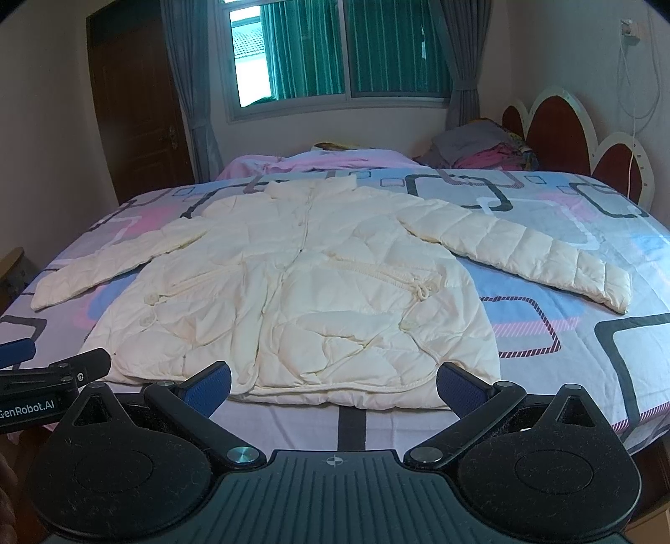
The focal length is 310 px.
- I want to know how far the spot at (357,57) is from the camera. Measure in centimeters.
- 171.2 centimeters.
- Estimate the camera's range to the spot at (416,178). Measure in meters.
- 0.804 meters.
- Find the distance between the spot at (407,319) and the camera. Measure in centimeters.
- 33.7 centimeters.
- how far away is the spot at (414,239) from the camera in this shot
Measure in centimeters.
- 47.8 centimeters.
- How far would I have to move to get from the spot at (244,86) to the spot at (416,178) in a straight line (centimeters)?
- 178.2 centimeters.
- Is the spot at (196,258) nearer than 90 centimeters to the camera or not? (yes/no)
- Yes.
